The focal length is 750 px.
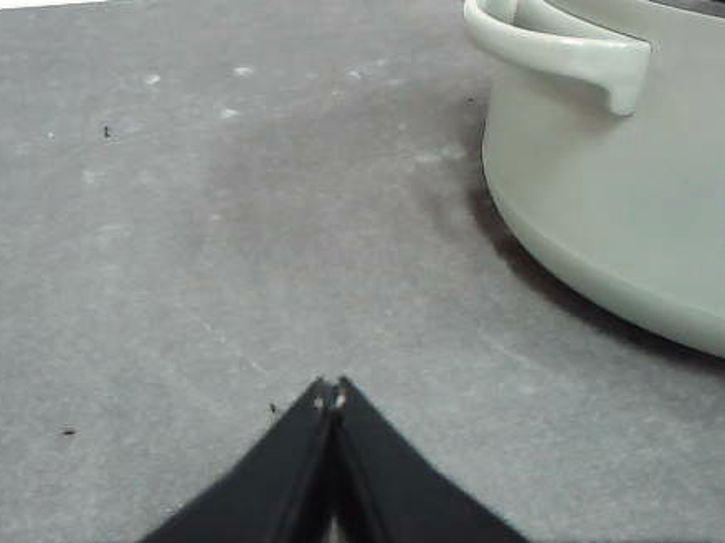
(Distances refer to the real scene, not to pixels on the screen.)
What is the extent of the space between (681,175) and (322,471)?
7.32 inches

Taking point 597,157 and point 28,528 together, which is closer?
point 28,528

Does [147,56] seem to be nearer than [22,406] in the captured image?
No

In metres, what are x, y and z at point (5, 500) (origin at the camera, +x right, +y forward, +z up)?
(-0.118, 0.246, -0.076)

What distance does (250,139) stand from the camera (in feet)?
1.49

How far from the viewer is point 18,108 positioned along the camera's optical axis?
49.2cm

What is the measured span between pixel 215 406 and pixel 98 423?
4.3cm

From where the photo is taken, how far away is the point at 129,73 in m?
0.54

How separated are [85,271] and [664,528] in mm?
260

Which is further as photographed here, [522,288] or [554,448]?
[522,288]

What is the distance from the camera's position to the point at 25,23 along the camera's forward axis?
0.63 meters

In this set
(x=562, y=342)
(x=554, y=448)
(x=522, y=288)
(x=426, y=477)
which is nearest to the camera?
(x=426, y=477)

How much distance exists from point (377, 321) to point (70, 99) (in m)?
0.31

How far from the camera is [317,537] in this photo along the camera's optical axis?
0.12m

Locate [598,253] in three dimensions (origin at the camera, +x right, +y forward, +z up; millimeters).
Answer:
(88, 286, 7)

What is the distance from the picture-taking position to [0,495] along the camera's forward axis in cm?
24.8

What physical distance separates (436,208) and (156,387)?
6.89 inches

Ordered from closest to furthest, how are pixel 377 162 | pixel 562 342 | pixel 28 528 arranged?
1. pixel 28 528
2. pixel 562 342
3. pixel 377 162

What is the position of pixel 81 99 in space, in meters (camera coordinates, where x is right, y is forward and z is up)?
(-0.192, 0.504, 0.118)

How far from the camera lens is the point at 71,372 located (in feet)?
0.96

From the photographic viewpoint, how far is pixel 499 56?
0.25m

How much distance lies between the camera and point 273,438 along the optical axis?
0.343 feet

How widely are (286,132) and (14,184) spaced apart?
16.1cm
